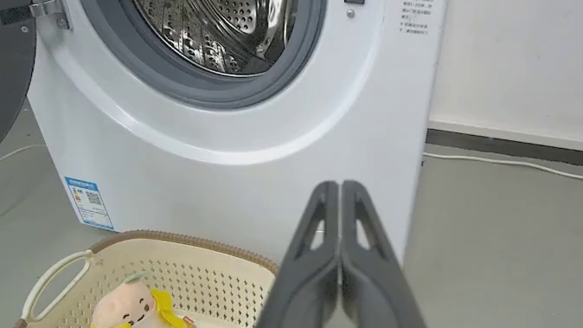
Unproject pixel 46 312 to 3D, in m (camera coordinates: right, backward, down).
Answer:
(-0.303, -0.542, 0.184)

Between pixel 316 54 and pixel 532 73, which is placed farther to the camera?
pixel 532 73

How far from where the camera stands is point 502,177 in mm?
955

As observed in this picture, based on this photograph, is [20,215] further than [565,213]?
Yes

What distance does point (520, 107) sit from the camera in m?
0.948

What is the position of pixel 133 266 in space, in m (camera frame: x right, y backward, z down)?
(-0.232, -0.643, 0.150)

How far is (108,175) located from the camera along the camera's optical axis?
72.2cm

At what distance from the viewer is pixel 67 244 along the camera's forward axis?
0.838 metres

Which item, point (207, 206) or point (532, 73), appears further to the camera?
point (532, 73)

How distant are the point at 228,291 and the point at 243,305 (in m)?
0.031

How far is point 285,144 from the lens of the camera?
577mm

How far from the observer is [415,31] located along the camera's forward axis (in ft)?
1.392

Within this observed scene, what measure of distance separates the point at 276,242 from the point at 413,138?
29.2 centimetres

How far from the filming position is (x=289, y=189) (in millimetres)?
604

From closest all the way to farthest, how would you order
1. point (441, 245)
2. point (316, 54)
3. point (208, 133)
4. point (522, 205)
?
point (316, 54)
point (208, 133)
point (441, 245)
point (522, 205)

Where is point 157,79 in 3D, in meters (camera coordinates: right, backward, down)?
(-0.185, -0.607, -0.118)

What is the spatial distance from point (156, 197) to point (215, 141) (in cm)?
16.8

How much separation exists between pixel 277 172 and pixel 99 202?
36.9cm

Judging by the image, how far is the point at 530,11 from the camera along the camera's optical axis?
83.7cm

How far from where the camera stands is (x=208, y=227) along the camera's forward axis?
0.709m

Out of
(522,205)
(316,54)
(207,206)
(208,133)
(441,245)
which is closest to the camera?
(316,54)

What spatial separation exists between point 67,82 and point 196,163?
0.219 meters

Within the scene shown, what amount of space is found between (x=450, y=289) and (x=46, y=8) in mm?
738
